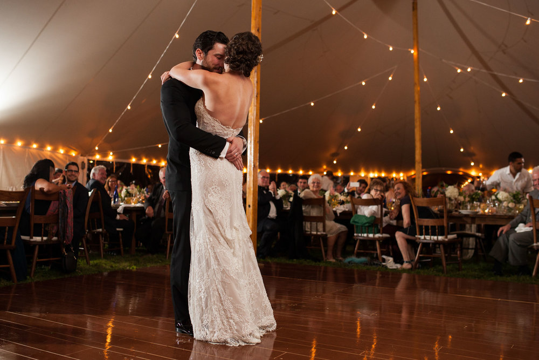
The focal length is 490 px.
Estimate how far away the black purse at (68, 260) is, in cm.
445.7
